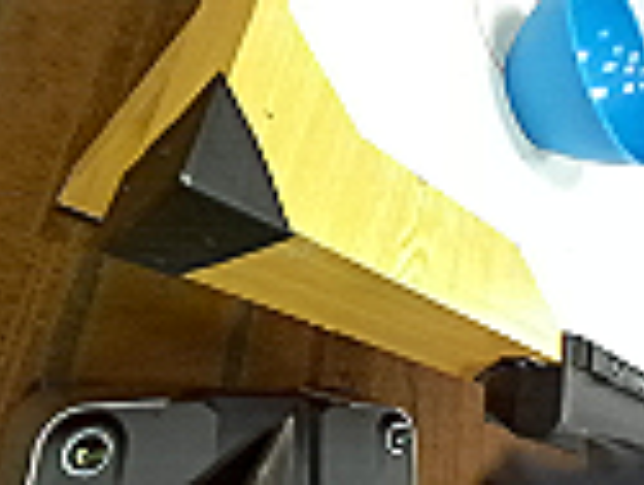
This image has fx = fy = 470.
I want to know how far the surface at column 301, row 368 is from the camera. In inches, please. approx. 43.4 inches
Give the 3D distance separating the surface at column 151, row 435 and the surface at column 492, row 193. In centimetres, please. approx. 55.1 centimetres
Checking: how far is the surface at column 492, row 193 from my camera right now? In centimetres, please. approx. 32.5 centimetres
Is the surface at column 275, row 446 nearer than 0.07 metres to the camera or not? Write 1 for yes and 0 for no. 0
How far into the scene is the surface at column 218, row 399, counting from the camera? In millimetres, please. approx. 757 millimetres
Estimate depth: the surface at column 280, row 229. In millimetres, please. approx. 212 millimetres
